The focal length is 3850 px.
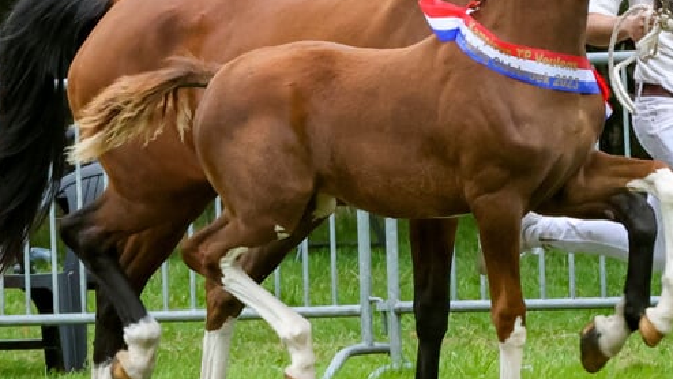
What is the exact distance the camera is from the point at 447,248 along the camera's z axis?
41.8ft

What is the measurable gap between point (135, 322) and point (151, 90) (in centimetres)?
100

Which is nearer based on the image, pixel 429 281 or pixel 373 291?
pixel 429 281

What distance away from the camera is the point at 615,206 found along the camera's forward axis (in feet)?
38.2

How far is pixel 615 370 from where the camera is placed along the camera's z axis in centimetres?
1559

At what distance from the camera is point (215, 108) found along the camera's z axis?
38.5 feet

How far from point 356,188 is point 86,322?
166 inches

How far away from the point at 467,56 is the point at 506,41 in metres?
0.12

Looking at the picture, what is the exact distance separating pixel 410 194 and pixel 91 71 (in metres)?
2.68

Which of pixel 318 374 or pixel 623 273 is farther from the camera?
pixel 623 273

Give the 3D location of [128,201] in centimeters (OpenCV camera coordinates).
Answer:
(-73, 4, 1352)

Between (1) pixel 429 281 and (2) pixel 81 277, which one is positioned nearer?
(1) pixel 429 281

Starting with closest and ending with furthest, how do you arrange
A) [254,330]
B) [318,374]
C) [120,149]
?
1. [120,149]
2. [318,374]
3. [254,330]

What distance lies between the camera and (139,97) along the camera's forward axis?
11946mm

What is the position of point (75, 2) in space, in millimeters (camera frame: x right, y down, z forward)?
(-974, -700, 14398)

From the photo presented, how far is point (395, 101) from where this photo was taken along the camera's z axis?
1141 centimetres

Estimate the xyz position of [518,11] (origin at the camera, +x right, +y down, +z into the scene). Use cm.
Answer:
(54, -53, 1143)

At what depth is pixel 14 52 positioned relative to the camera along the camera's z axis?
14.4m

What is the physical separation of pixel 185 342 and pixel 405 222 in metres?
2.08

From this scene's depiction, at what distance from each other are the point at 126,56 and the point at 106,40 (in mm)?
153

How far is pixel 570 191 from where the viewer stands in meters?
11.5

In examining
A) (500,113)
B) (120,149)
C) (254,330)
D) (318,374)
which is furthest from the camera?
(254,330)

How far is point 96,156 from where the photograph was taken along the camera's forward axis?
1212 centimetres
